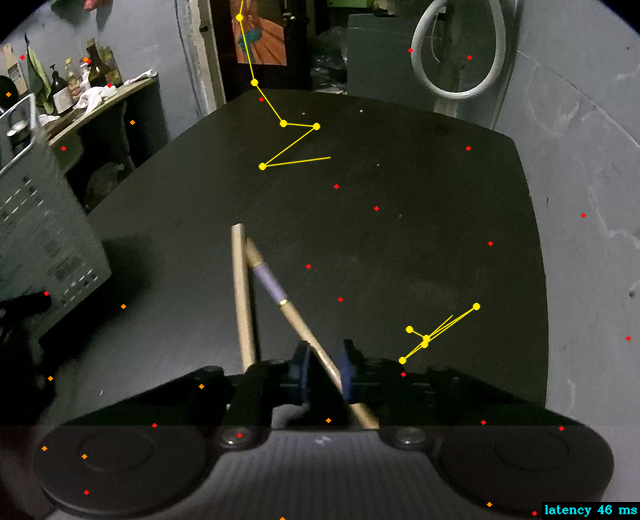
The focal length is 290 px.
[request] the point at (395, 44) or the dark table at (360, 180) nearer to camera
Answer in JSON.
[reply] {"estimate": "dark table at (360, 180)"}
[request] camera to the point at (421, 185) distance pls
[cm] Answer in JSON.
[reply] {"estimate_cm": 27.9}
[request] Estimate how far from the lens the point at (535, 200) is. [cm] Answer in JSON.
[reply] {"estimate_cm": 26.5}
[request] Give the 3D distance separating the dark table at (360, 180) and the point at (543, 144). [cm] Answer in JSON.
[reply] {"estimate_cm": 23.1}
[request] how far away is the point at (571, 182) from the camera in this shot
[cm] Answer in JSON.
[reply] {"estimate_cm": 18.1}
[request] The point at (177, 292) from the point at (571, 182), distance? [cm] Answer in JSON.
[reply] {"estimate_cm": 34.0}
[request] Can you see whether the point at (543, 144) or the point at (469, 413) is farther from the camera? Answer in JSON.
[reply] {"estimate": "point at (543, 144)"}
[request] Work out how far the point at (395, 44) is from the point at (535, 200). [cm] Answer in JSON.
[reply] {"estimate_cm": 88.1}
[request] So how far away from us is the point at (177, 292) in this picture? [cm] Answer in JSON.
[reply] {"estimate_cm": 20.6}
